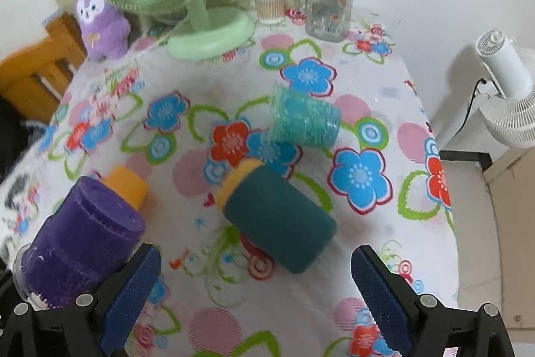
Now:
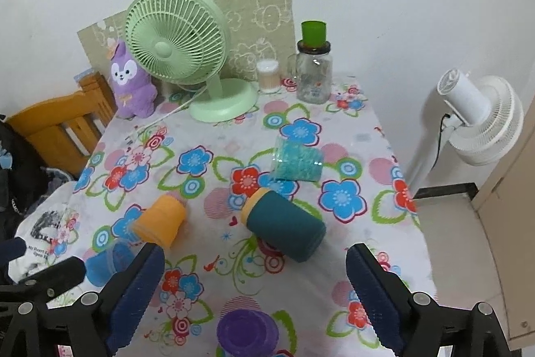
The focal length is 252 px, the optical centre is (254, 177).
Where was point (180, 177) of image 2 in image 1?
[147, 134]
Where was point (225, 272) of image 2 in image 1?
[196, 273]
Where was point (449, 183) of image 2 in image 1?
[464, 149]
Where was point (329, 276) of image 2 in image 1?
[333, 289]
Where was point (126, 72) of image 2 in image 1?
[92, 8]
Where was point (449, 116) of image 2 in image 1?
[485, 82]
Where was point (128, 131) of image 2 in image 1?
[97, 76]
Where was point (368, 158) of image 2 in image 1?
[397, 122]
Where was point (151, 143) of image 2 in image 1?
[119, 90]
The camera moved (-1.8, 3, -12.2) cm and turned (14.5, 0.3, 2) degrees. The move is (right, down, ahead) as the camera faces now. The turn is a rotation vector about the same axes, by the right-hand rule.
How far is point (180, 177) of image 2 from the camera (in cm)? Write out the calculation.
Same point in image 1: (147, 134)
Lens distortion: too large to triangulate
Estimated depth ≈ 47.1 cm
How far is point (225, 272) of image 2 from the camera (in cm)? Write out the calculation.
Same point in image 1: (196, 273)
Lens distortion: too large to triangulate
Estimated depth ≈ 34.3 cm
